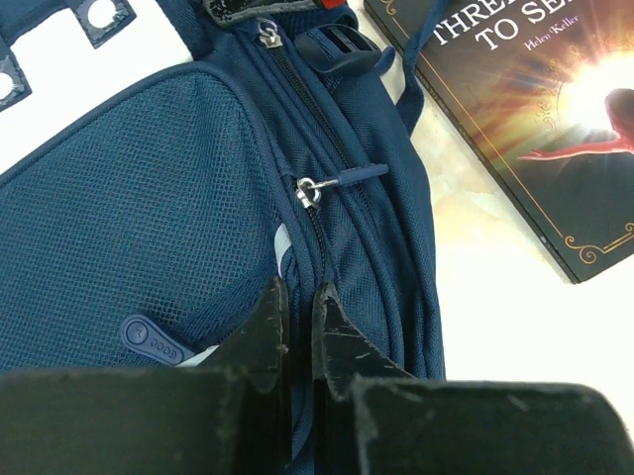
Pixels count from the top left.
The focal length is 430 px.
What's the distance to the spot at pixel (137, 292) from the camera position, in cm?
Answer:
around 16 cm
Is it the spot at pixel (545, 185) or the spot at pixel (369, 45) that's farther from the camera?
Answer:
the spot at pixel (545, 185)
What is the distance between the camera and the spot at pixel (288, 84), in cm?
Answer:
around 18 cm
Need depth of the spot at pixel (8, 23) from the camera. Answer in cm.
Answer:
around 20 cm
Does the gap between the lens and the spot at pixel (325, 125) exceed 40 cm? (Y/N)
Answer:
N
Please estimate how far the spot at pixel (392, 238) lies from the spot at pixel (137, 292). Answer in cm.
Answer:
around 10 cm
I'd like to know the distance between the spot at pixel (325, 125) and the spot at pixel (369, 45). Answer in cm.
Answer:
around 5 cm
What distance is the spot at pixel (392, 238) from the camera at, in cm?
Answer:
around 17 cm
